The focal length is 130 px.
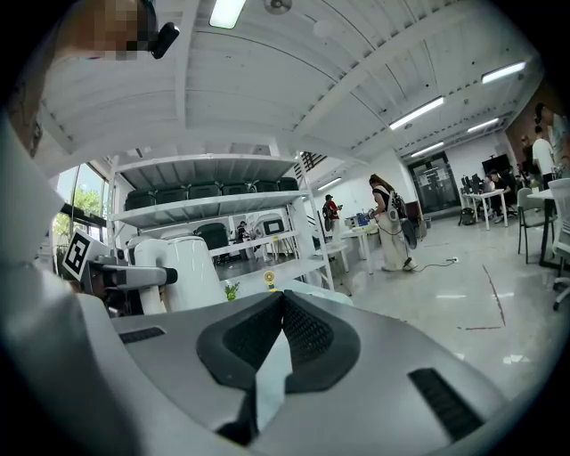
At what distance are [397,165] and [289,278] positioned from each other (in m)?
4.848

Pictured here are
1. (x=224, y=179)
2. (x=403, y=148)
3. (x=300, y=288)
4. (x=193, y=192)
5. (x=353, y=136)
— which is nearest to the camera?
(x=300, y=288)

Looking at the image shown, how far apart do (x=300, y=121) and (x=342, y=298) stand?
110.99 inches

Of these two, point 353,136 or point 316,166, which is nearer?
point 353,136

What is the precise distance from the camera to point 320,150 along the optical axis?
289.0 cm

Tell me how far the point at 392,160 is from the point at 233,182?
4.891m

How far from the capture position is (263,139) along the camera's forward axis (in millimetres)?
2099

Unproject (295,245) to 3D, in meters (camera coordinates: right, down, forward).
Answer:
(0.141, 0.308, 2.021)

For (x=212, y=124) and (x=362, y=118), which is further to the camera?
(x=362, y=118)

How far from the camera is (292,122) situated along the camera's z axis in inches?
85.70

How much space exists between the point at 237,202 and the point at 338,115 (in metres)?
2.581

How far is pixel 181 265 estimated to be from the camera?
20.6 centimetres

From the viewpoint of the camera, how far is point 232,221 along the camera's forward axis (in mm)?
6446

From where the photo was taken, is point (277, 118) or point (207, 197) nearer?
point (207, 197)

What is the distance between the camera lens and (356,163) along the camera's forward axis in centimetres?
451.0

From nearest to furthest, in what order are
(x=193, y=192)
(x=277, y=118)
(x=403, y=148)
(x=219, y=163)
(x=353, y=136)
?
(x=193, y=192) → (x=219, y=163) → (x=277, y=118) → (x=353, y=136) → (x=403, y=148)

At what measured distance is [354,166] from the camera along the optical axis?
4.611 meters

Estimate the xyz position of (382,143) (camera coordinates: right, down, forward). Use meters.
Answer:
(2.930, -2.469, 3.208)

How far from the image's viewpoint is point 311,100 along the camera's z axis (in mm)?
1694

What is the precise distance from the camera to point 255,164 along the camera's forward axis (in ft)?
4.759

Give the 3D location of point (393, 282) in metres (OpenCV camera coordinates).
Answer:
(1.501, 0.810, 1.510)

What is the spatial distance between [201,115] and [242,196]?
1.646 m

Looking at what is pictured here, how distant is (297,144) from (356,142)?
1912 mm
